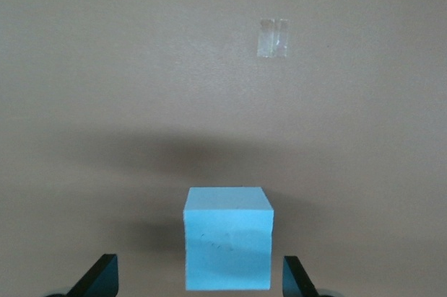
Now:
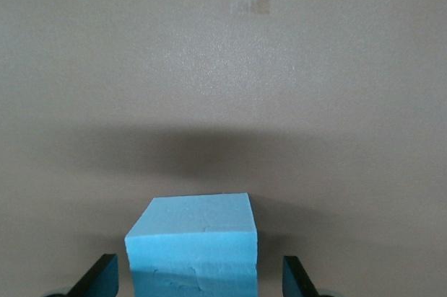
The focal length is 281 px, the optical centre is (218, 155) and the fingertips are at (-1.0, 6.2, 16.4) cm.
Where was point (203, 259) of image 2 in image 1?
[236, 228]
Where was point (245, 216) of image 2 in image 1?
[263, 202]
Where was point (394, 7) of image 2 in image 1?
[376, 58]
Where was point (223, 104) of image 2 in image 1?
[247, 120]
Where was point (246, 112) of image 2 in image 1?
[263, 127]
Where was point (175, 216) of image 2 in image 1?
[213, 199]
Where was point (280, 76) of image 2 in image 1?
[290, 103]
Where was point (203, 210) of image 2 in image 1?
[231, 197]
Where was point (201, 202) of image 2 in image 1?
[228, 192]
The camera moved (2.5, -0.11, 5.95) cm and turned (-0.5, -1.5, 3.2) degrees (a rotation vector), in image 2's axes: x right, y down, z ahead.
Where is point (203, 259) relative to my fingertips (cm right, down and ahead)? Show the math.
In image 1: (236, 228)
Lens distortion: small
Corrected for the turn = (236, 228) rotated by (0.5, 1.5, -3.2) degrees = (247, 224)
Parallax in x = 247 - 203 = 44 px
Pixels from centre = 247 - 218 = 29 px
Depth = (focal length · move right - pixels from centre · move ahead) / parallax = (281 · 2.5 - 29 · 5.95) / 44 = (702.5 - 172.55) / 44 = 529.95 / 44 = 12.0 cm
Right of the camera = (x - centre x) · depth / focal length = (203 - 218) · 12.0 / 281 = -0.6 cm
Down from the camera = (y - centre y) · depth / focal length = (259 - 155) · 12.0 / 281 = 4.4 cm
Offset = (right, down, depth) - fingertips = (-0.6, 4.4, 12.0) - (-1.0, 6.2, 16.4) = (0.4, -1.8, -4.4) cm
Between the fingers? no
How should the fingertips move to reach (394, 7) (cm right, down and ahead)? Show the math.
In image 1: (376, 58)
Lens distortion: small
Corrected for the turn = (376, 58) rotated by (0.5, 1.5, -3.2) degrees = (380, 45)
Parallax in y = 45 - 7 = 38 px
Pixels from centre = 45 - 155 = -110 px
Depth = (focal length · move down - pixels from centre · move ahead) / parallax = (281 · (-0.11) - (-110) · 5.95) / 38 = (-30.91 - (-654.5)) / 38 = 623.59 / 38 = 16.4 cm
Right of the camera = (x - centre x) · depth / focal length = (394 - 218) · 16.4 / 281 = 10.3 cm
Down from the camera = (y - centre y) · depth / focal length = (7 - 155) · 16.4 / 281 = -8.6 cm
Offset = (right, down, depth) - fingertips = (10.3, -8.6, 16.4) - (-1.0, 6.2, 16.4) = (11.3, -14.8, 0.0) cm
Between the fingers? no
